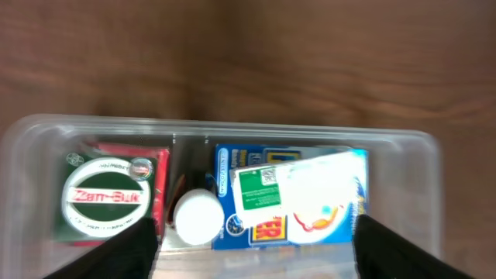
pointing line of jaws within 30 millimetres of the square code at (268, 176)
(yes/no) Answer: No.
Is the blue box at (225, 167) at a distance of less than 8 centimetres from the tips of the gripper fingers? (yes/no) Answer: No.
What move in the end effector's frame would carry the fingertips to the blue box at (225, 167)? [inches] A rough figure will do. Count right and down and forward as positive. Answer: -1, 2, 5
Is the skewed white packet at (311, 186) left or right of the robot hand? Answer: right
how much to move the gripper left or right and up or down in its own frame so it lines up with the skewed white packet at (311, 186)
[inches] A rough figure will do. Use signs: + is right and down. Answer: 2, 3
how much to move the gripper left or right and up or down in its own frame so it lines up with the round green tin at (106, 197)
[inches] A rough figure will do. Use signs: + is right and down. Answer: -4, 2
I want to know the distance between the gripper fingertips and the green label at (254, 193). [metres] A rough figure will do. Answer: 0.12
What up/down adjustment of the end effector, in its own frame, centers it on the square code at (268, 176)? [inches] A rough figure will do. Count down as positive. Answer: 2
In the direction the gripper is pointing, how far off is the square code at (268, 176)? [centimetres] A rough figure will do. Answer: 11
